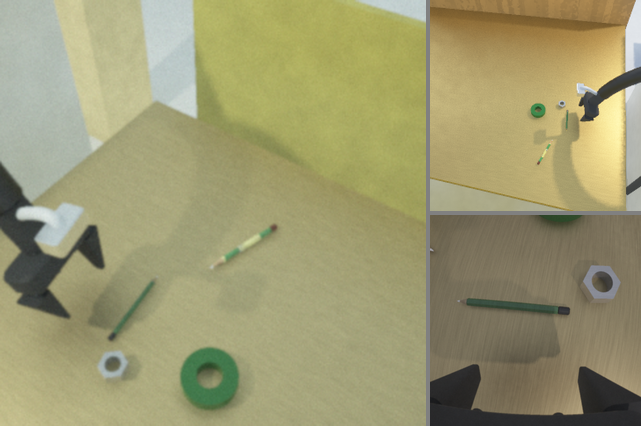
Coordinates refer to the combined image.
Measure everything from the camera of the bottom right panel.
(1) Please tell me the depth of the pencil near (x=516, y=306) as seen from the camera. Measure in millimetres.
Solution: 173 mm
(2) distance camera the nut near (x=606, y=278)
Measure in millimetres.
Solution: 171 mm
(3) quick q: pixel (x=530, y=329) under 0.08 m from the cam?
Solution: no
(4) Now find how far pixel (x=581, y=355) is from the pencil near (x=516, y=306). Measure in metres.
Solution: 0.076 m
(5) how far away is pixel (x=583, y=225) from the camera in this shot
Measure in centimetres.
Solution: 19.0 cm
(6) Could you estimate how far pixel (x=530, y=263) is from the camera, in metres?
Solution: 0.186 m
